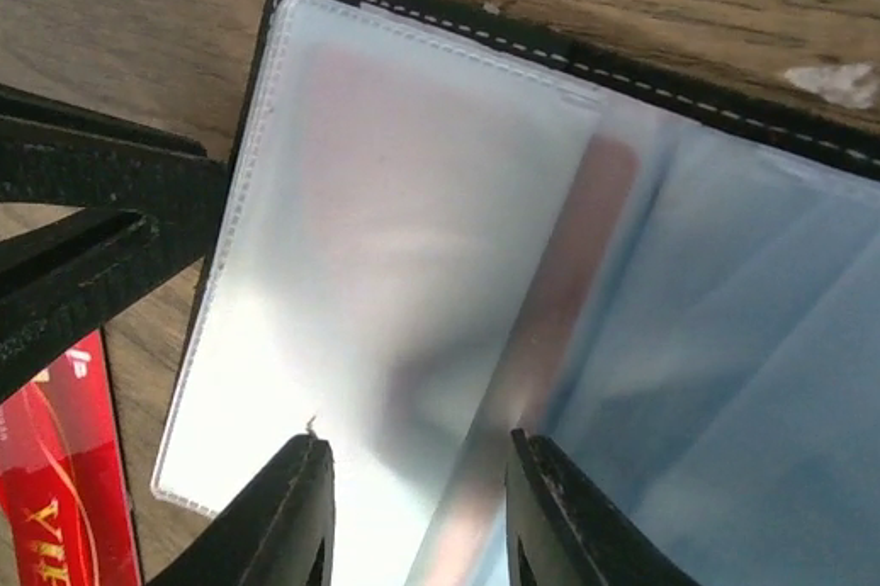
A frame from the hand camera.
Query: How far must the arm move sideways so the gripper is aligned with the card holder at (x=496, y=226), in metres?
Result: right: 0.010
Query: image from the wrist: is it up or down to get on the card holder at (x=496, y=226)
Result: up
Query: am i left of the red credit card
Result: No.
